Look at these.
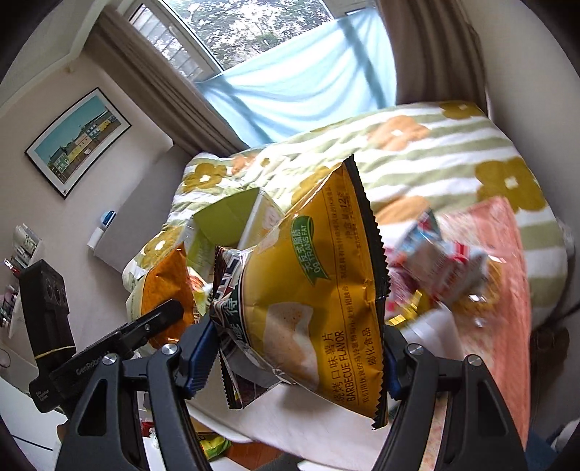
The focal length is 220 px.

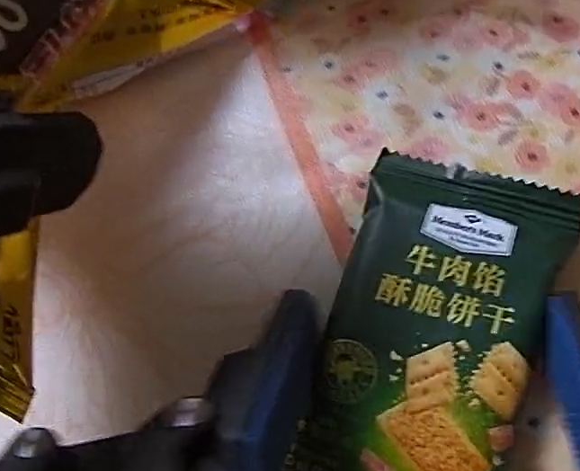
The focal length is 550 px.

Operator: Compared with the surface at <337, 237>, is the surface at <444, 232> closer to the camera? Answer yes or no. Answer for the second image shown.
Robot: Yes
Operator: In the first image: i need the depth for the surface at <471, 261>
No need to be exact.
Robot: I'd say 22cm.
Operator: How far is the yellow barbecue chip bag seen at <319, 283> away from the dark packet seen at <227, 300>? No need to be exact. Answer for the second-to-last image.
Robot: They're about 4cm apart.
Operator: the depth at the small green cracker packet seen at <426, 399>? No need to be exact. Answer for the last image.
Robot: Roughly 11cm.
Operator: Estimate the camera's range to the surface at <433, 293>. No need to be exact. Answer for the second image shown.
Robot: The surface at <433, 293> sits about 11cm away.
